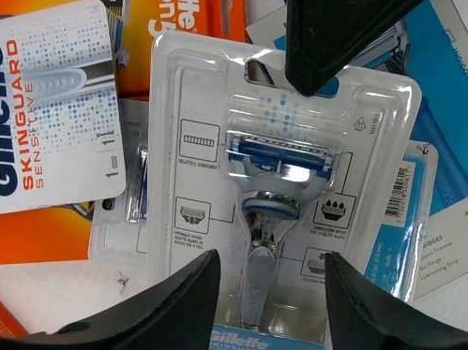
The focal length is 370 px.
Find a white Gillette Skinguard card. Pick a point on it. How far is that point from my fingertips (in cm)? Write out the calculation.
Where the fingertips would meet: pixel (273, 259), depth ≈ 14.9 cm
White Gillette Skinguard card: pixel (55, 147), depth ≈ 19.5 cm
Ahead = object depth - fingertip depth = 19.5 - 14.9 = 4.6 cm
Right of the fingertips ≈ -11.8 cm
Down from the fingertips ≈ -5.4 cm
Straight-line distance = sqrt(ahead^2 + right^2 + down^2) = sqrt(4.6^2 + (-11.8)^2 + (-5.4)^2) = 13.8 cm
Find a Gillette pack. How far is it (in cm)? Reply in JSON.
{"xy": [270, 175], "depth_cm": 14.2}
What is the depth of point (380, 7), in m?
0.115
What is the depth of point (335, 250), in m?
0.160
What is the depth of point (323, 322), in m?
0.169
